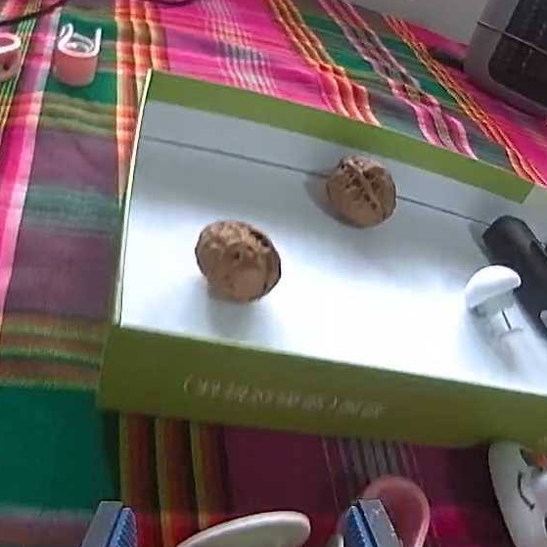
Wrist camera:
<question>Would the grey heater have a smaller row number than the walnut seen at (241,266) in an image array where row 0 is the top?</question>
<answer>Yes</answer>
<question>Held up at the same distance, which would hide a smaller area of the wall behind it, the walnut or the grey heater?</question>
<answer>The walnut</answer>
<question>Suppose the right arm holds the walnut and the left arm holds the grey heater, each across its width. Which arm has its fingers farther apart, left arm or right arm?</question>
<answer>Left arm</answer>
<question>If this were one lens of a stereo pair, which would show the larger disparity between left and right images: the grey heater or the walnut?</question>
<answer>The walnut</answer>
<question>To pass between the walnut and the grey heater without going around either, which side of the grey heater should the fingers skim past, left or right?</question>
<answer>Left</answer>
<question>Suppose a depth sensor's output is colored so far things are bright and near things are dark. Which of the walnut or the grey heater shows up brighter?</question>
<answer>The grey heater</answer>
